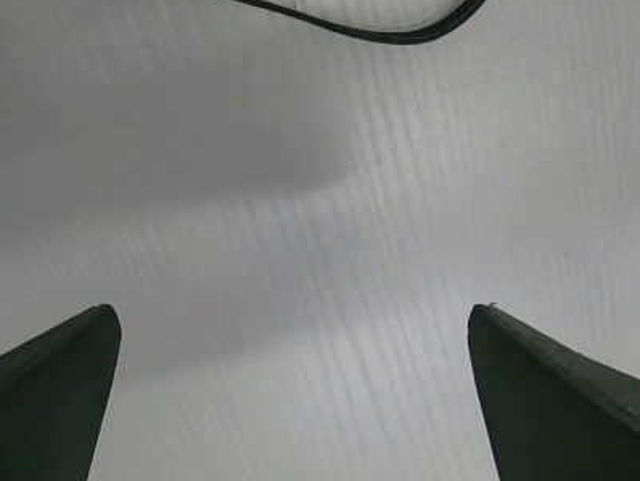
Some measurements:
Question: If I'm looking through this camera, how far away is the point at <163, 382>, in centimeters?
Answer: Somewhere near 21.2cm.

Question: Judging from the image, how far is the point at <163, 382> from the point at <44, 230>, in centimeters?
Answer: Somewhere around 6.5cm.

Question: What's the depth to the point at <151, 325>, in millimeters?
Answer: It's 203mm away.

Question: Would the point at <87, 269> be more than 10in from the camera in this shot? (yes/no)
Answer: No

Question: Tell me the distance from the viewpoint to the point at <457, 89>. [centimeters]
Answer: Around 19.2cm.

